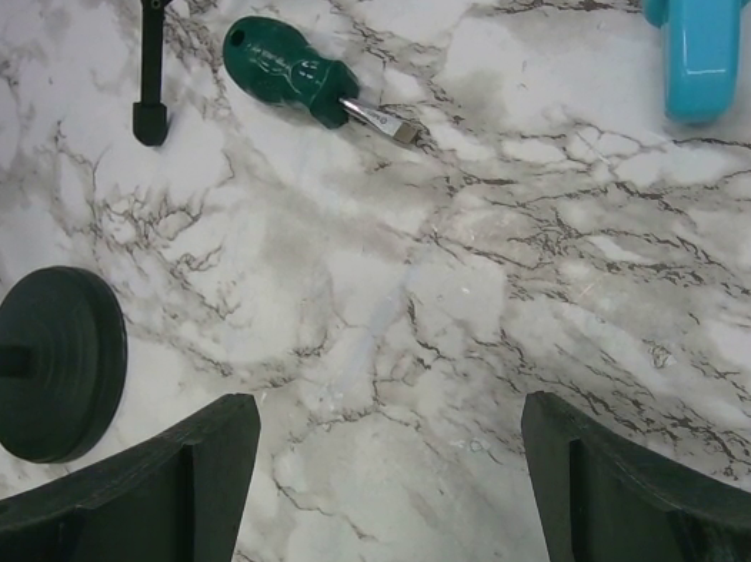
<question>Is the screwdriver at a distance of less than 25 centimeters from the tips of the gripper fingers?</question>
<answer>Yes</answer>
